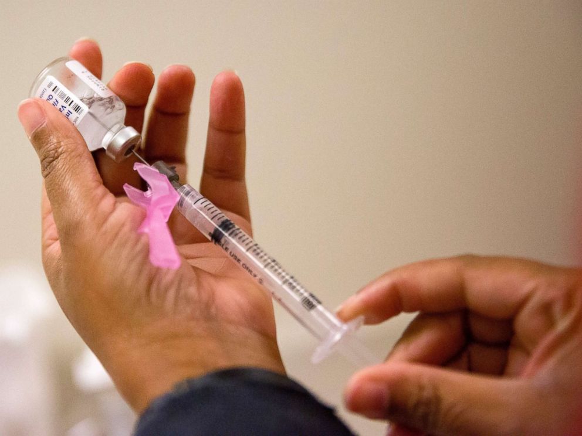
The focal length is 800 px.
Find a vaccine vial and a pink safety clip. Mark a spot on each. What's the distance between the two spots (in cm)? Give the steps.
Vaccine vial: at (87, 106), depth ≈ 29.6 cm
Pink safety clip: at (156, 215), depth ≈ 29.4 cm
Offset across the image ≈ 4.7 cm
Depth offset = 29.6 - 29.4 = 0.2 cm
Distance = √(offset across the image² + depth offset²) = √(4.7² + 0.2²) = 4.7 cm
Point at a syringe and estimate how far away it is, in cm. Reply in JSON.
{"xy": [270, 274], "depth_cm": 28.1}
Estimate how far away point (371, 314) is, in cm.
26.8
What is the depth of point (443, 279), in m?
0.265
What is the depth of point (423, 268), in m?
0.268
